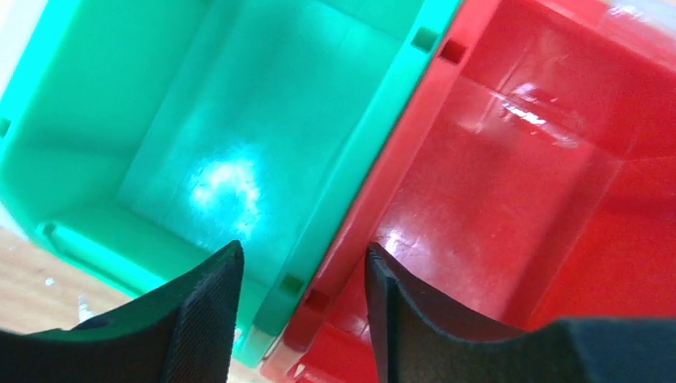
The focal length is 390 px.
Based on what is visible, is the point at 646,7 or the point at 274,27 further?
the point at 274,27

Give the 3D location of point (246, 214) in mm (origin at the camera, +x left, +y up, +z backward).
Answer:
(48, -12, -203)

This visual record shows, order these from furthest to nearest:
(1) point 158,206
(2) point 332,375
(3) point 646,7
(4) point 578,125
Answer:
(1) point 158,206
(4) point 578,125
(2) point 332,375
(3) point 646,7

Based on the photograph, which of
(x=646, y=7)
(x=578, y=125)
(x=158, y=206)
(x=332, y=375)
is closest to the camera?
(x=646, y=7)

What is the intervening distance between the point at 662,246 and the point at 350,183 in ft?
0.400

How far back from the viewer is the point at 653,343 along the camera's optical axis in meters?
0.034

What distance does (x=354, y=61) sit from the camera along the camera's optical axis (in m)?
0.199

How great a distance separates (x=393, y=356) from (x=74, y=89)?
5.71 inches

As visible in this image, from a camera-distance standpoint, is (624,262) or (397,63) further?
(624,262)

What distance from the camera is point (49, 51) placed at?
12.7cm

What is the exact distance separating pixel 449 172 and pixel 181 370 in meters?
0.156

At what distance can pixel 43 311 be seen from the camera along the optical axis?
0.210 metres

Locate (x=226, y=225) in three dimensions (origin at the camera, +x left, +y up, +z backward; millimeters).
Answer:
(58, -18, -203)

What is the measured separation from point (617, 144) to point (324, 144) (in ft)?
0.440

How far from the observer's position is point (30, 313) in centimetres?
21.1

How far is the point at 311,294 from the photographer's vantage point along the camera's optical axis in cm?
12.7

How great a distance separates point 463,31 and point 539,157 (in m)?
0.100

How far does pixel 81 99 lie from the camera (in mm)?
148

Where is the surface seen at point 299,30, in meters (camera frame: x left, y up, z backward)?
(0.020, 0.081, -0.200)

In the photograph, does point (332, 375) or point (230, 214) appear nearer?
point (332, 375)

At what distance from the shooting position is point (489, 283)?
0.199 metres

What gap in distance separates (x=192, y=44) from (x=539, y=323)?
0.222 metres

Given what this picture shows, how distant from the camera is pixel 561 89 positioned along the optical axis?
0.162m
